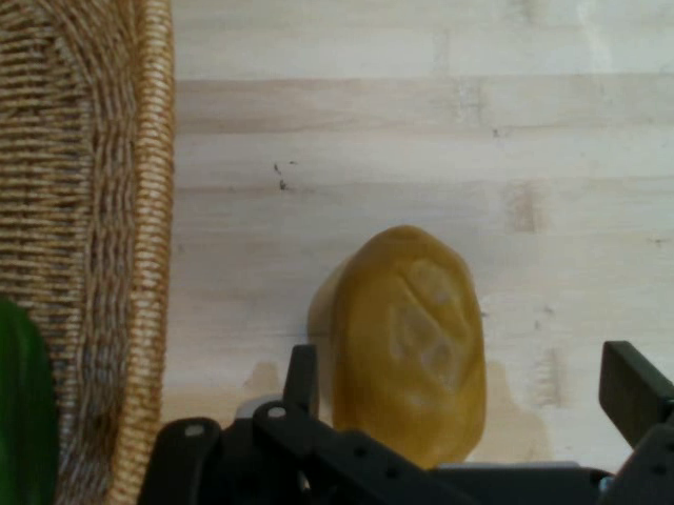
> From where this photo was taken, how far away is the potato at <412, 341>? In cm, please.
20.4 cm.
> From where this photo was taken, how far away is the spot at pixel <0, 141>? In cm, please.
26.0 cm.
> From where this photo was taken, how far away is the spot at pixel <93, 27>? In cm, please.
26.6 cm.
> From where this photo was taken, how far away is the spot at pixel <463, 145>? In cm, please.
27.4 cm.
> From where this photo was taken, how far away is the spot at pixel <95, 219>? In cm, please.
25.3 cm.
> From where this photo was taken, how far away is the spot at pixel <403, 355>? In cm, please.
20.3 cm.
